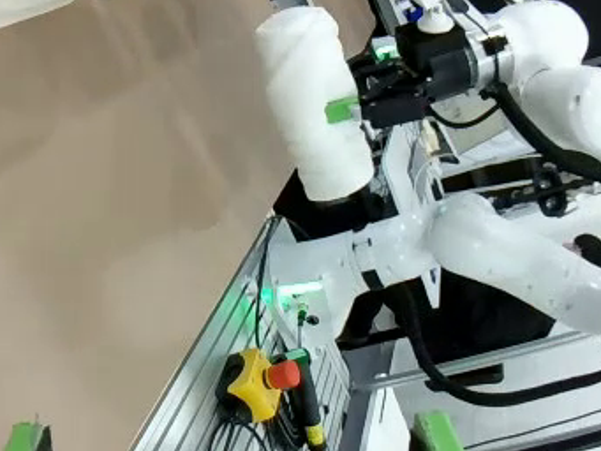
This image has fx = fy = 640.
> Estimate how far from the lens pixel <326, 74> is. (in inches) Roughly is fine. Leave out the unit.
25
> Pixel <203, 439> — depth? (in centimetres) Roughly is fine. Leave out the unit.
78
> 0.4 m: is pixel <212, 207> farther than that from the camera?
Yes
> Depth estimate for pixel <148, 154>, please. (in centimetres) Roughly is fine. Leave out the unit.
59
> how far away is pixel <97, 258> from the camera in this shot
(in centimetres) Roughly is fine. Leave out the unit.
48
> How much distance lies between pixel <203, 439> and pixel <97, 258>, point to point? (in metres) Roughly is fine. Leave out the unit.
0.39
